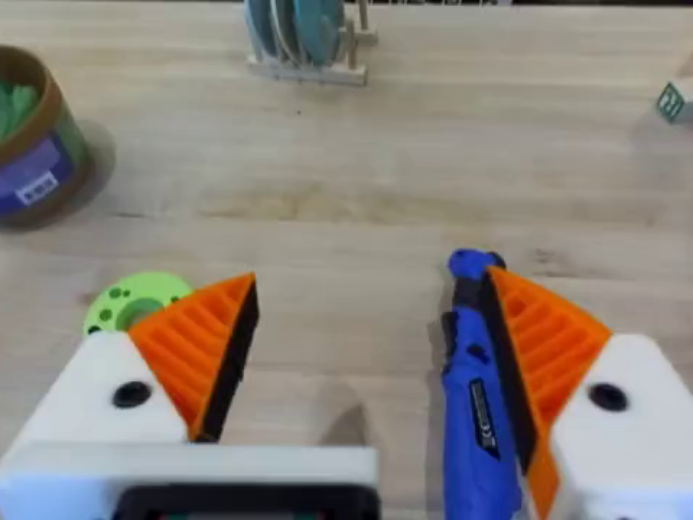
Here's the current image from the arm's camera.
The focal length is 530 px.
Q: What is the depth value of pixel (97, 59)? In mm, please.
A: It's 593 millimetres away.
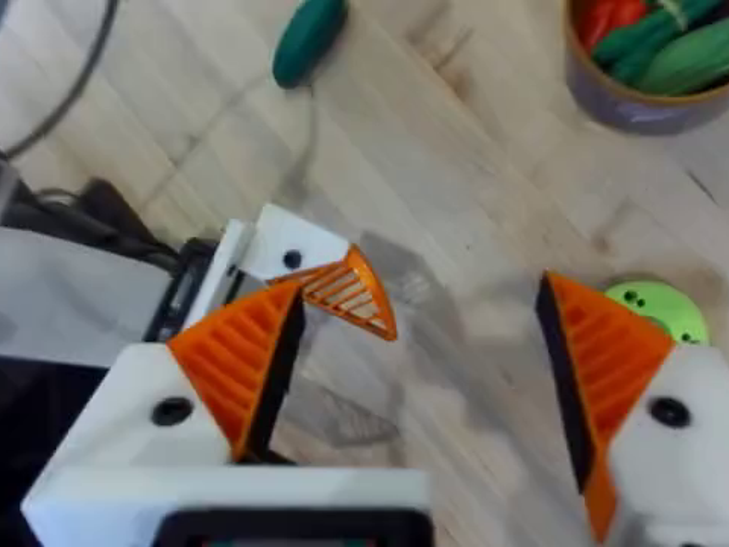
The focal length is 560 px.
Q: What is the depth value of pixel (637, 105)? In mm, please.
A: It's 348 millimetres away.
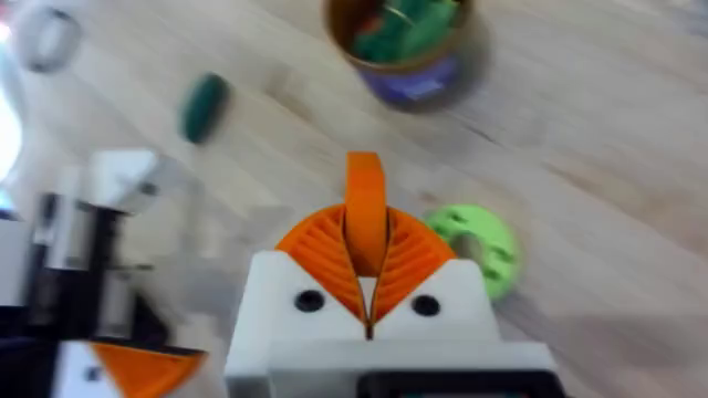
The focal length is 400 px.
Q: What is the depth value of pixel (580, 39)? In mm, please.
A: It's 401 millimetres away.
